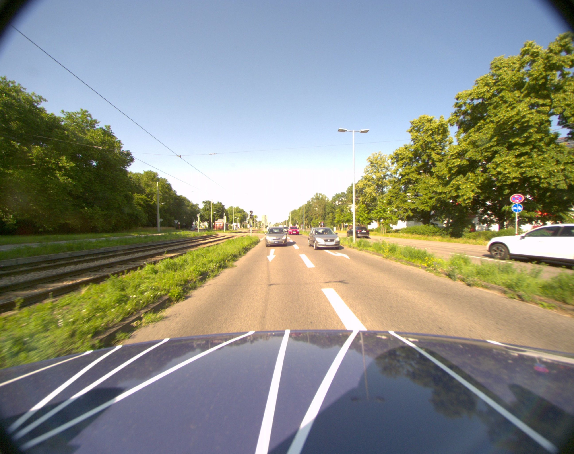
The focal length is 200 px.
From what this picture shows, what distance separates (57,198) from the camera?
26.2 metres

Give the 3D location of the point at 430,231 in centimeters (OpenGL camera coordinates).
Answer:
(1884, -31, -2666)

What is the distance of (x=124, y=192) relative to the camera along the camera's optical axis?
38241 millimetres

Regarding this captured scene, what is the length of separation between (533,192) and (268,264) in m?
24.5

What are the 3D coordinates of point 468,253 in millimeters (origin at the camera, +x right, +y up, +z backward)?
(10626, -1449, -11878)

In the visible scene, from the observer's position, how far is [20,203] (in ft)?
82.2

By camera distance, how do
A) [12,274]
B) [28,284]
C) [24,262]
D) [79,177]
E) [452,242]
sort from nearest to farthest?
[28,284] < [12,274] < [24,262] < [452,242] < [79,177]

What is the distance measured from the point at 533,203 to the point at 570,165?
12.0 ft

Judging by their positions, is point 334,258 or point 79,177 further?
point 79,177

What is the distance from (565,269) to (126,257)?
19.2 m

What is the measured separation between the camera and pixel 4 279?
5.78m

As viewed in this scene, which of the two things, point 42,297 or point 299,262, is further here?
point 299,262

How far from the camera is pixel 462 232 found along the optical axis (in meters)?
22.2

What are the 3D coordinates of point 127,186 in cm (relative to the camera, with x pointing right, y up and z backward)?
(-3053, 819, -3839)

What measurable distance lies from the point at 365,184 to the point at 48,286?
45.8 meters

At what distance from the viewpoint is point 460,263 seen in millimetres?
6166

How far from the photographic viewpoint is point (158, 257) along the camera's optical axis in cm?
1077

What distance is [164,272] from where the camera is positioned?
18.8 ft

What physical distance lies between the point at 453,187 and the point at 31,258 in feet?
96.0

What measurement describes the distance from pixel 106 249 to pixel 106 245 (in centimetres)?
61

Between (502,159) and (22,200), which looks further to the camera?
(22,200)

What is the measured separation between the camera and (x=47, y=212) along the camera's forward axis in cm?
2735

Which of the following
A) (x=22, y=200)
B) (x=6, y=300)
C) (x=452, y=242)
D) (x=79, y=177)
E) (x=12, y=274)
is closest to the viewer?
(x=6, y=300)
